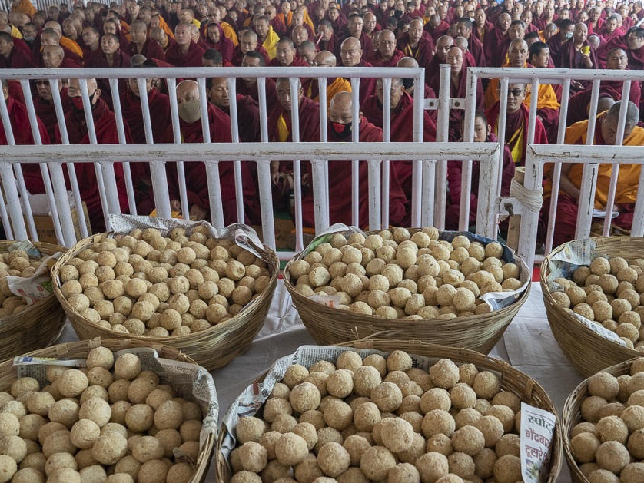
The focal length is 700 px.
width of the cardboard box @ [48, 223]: 0.3 m.
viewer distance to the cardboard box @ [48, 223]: 3.5 m.
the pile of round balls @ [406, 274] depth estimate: 1.8 m.
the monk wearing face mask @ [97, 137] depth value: 4.0 m.
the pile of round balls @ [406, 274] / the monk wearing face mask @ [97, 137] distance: 2.9 m.
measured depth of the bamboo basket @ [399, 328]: 1.6 m.
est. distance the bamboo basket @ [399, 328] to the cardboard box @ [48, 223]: 2.6 m.
